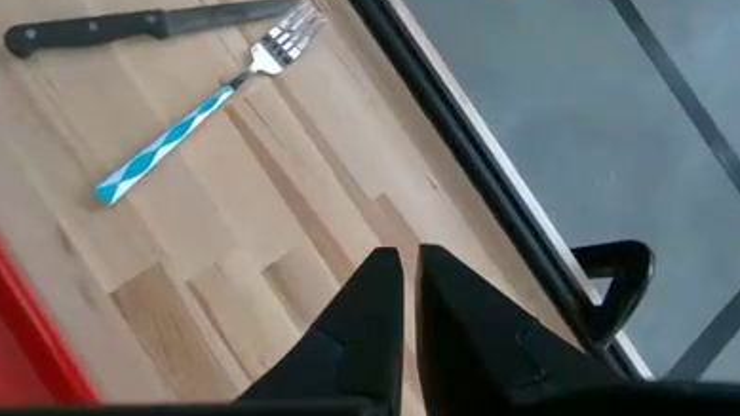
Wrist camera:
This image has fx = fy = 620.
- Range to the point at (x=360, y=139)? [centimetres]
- roughly 48.2 cm
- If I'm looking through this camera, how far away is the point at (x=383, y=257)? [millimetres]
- roughly 99 mm
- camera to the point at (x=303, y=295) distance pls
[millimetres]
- roughly 443 mm
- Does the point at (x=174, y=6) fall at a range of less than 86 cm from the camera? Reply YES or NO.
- YES
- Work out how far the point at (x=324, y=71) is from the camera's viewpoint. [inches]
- roughly 18.9 in
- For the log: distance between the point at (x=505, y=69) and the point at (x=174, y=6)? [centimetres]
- roughly 129.1 cm
